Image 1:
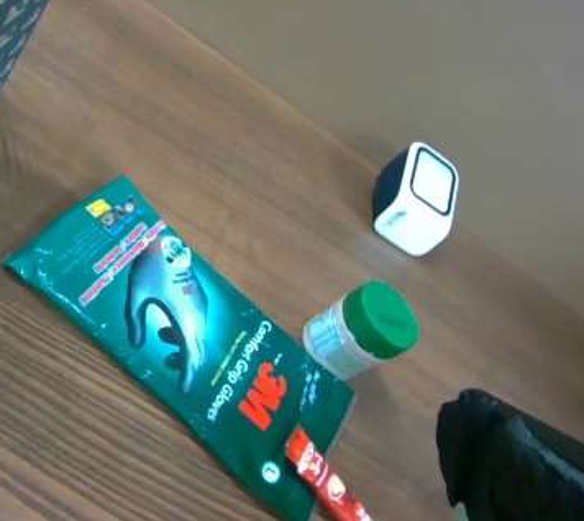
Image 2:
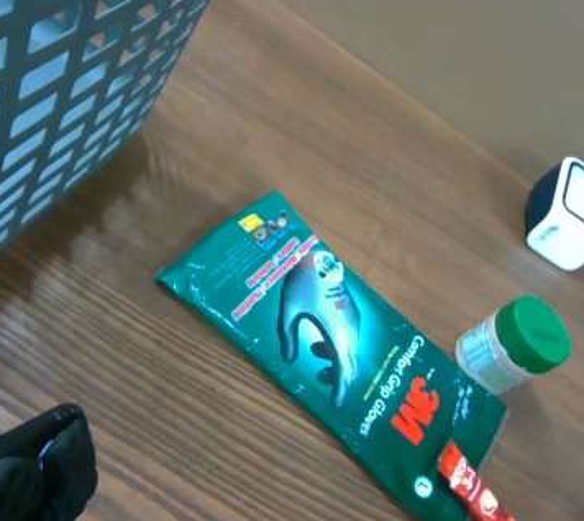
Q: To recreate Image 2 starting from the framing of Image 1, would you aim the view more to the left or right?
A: left
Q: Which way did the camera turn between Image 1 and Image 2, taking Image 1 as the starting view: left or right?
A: left
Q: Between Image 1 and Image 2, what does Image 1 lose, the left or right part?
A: left
